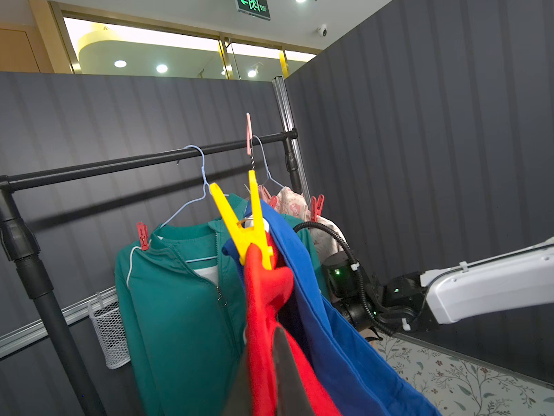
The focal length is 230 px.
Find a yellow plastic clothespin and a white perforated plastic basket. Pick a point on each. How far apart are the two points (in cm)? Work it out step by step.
Yellow plastic clothespin: pixel (249, 236), depth ≈ 12.1 cm
White perforated plastic basket: pixel (106, 317), depth ≈ 45.0 cm
Difference across the image ≈ 35.0 cm
Depth difference = 45.0 − 12.1 = 32.9 cm
Distance = √(difference across the image² + depth difference²) = √(35.0² + 32.9²) = 48.0 cm
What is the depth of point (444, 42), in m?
0.554
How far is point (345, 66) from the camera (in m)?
0.739
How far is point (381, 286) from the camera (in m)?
0.403
